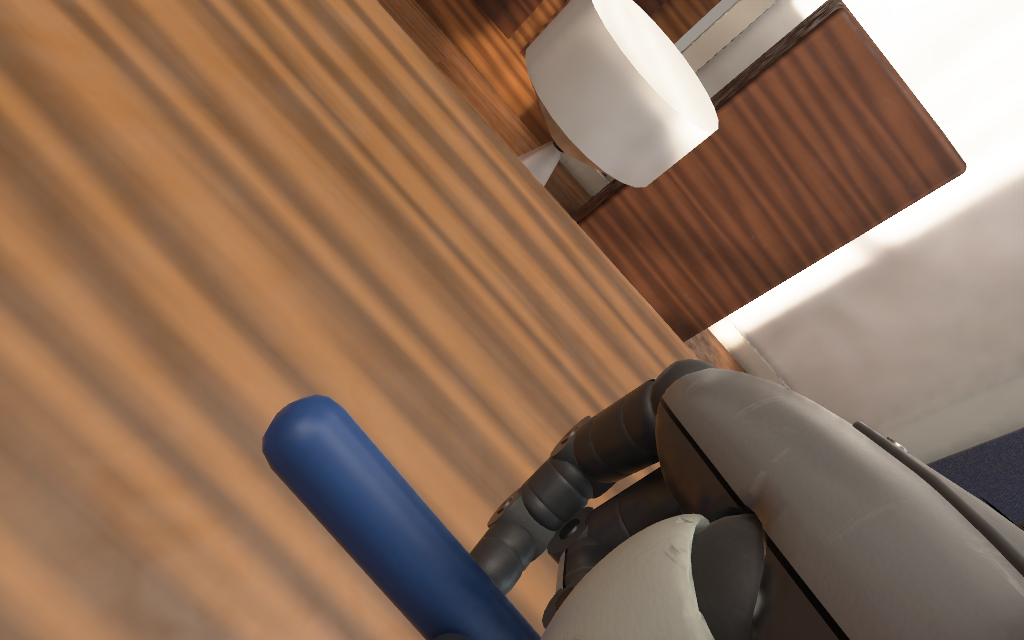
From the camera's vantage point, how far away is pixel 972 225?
2.283 m

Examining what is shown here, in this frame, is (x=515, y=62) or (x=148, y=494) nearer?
(x=148, y=494)

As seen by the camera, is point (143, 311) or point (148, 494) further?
point (143, 311)

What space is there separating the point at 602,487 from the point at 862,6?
2440mm

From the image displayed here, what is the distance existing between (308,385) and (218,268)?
73 mm

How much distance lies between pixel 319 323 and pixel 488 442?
0.120m

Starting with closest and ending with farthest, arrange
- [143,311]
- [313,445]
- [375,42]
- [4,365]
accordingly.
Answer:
[313,445] < [4,365] < [143,311] < [375,42]

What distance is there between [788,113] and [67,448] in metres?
1.926

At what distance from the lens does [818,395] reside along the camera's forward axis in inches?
109.47

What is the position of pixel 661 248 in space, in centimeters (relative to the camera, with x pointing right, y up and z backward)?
(47.5, 22.7, -214.2)

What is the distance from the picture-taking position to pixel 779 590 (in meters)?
0.064

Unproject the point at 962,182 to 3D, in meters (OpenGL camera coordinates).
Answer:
(1.492, 0.456, -2.232)

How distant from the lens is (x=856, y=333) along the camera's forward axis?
260.0 cm

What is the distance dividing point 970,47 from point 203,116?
94.55 inches

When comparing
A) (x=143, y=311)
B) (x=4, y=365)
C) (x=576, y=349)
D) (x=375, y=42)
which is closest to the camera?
(x=4, y=365)

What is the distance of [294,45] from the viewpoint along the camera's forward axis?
472 mm

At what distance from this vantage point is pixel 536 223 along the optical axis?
0.574 meters

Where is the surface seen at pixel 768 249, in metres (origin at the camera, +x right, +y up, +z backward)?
(0.772, 0.212, -2.028)

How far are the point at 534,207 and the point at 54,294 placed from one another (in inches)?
15.13

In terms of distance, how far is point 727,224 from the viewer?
2033 millimetres

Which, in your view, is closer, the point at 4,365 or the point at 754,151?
the point at 4,365

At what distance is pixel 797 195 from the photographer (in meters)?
1.925

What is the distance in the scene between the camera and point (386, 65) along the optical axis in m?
0.542
